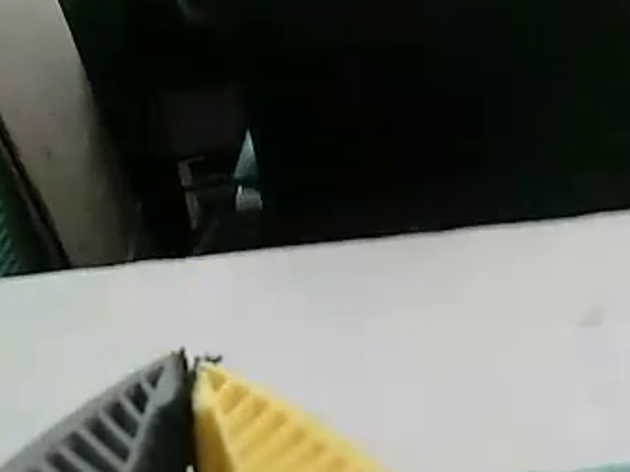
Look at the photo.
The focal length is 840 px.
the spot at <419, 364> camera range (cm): 43
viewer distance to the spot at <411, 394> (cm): 42
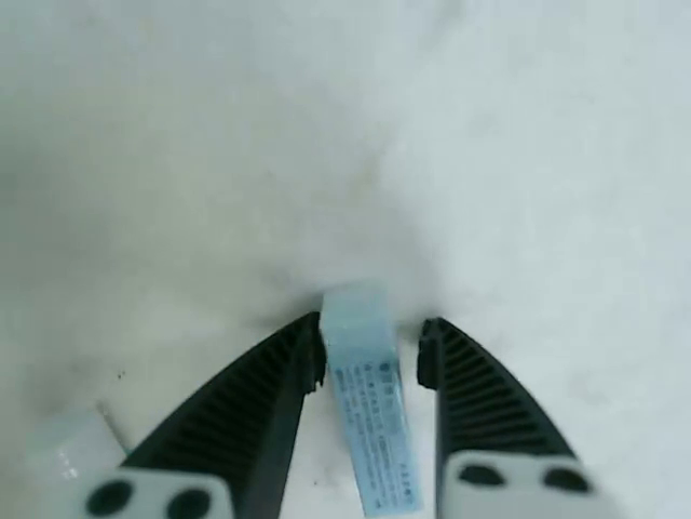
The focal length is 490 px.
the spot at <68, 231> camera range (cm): 12
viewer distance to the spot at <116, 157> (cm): 11
